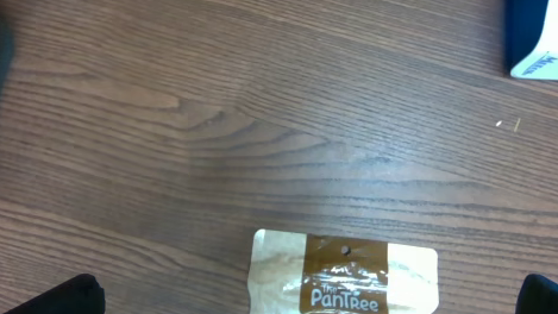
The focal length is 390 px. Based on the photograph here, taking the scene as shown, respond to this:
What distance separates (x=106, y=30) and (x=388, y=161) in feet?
0.887

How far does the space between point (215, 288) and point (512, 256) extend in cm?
25.6

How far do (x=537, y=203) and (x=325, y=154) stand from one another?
0.191 meters

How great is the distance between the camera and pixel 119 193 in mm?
336

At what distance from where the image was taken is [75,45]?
0.347 m

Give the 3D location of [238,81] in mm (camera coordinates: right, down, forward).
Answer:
(-34, -65, 339)

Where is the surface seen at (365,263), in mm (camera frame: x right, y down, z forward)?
(73, 89, 317)

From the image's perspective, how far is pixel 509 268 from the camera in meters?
0.318

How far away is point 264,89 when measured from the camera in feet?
1.107

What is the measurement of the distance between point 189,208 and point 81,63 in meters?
0.157

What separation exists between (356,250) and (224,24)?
0.742 ft

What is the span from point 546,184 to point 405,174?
0.127m

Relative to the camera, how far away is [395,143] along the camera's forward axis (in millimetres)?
330

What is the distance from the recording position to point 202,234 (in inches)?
13.02

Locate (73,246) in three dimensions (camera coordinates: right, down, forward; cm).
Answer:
(-17.3, 7.6, 33.4)

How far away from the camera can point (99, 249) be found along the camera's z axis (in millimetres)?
333

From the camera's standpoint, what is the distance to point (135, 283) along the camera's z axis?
330mm

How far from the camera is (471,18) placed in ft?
1.098
